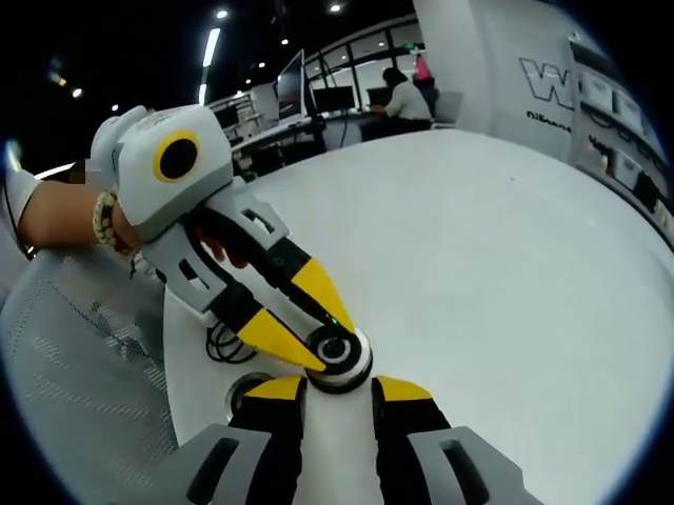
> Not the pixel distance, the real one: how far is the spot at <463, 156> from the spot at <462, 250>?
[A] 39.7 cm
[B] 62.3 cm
A
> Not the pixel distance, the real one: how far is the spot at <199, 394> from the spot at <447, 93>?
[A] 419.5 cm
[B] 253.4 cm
B
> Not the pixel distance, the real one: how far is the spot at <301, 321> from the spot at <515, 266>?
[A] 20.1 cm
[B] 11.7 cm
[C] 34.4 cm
A
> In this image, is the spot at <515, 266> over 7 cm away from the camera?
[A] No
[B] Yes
B
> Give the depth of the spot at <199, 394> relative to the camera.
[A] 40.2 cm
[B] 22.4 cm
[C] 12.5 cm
C
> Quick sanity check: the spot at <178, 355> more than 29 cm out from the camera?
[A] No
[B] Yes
A
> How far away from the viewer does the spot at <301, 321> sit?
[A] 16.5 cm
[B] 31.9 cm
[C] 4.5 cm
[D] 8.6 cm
A
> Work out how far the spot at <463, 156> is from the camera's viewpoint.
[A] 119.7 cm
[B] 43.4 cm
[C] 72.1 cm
B
